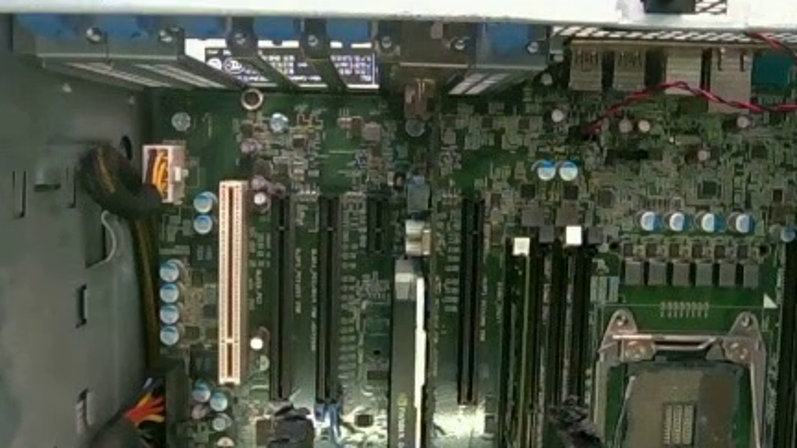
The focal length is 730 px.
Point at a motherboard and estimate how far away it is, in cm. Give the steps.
Location: (574, 236)
Endpoints: (179, 355), (784, 328)
Size in the image = sqrt((784 - 179)^2 + (355 - 328)^2) = 606 px
Real size ≈ 26.8 cm
Depth = focal length * real size / size in the image = 730 * 26.8 / 606 = 32.3 cm
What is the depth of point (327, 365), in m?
0.319
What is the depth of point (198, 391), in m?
0.312
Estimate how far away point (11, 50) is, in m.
0.203
